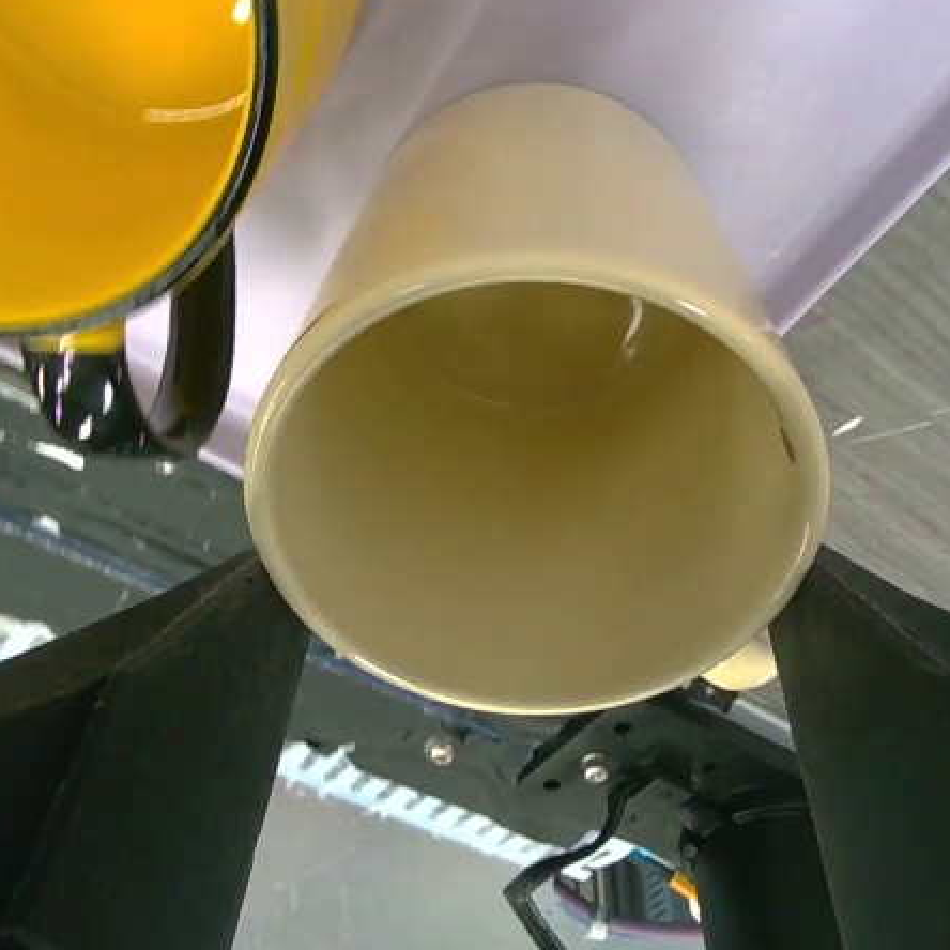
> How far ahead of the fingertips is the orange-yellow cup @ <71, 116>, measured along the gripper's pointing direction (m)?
0.065 m or so.
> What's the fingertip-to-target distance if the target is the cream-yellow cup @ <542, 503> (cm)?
2.3 cm.
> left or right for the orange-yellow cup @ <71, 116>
I'm going with left.
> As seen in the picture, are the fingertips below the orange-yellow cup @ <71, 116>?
Yes.
